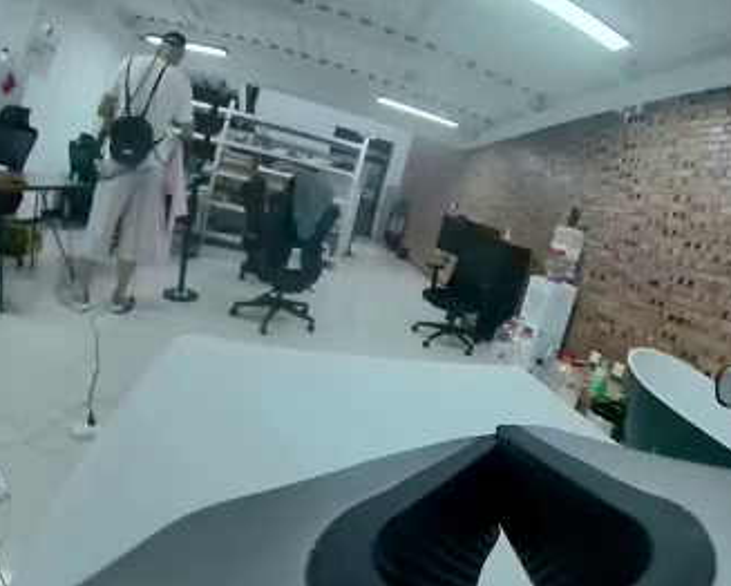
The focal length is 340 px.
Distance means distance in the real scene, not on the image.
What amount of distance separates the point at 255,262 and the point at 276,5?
2.593m

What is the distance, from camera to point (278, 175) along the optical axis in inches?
173.47

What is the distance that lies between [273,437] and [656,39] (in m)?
2.959

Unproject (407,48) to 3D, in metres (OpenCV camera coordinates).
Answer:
(0.286, -2.527, 3.003)

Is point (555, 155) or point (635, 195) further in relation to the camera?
point (555, 155)

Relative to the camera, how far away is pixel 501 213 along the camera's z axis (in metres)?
3.612

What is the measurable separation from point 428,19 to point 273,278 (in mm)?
2557

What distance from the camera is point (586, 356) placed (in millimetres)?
2094

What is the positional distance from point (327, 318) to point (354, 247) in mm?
2949

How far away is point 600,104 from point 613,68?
34.0cm

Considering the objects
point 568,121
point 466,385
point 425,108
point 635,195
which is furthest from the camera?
point 425,108

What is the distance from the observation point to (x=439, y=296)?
2.809 m

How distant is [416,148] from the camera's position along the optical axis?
5.331 metres

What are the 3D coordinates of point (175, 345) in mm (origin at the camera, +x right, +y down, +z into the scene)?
(-353, 99, 636)

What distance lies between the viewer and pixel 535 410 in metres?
0.607

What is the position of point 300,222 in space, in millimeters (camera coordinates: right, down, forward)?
(-434, -453, 2270)

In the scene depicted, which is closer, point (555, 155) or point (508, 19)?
point (508, 19)

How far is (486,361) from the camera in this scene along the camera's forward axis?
263.3 cm

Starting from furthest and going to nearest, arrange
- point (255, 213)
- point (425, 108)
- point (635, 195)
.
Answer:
point (425, 108) → point (255, 213) → point (635, 195)

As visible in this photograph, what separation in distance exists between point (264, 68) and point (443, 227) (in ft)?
11.585

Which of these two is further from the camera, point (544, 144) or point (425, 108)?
point (425, 108)

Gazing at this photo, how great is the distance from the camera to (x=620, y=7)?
4.220 ft

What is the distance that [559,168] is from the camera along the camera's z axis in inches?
103.58
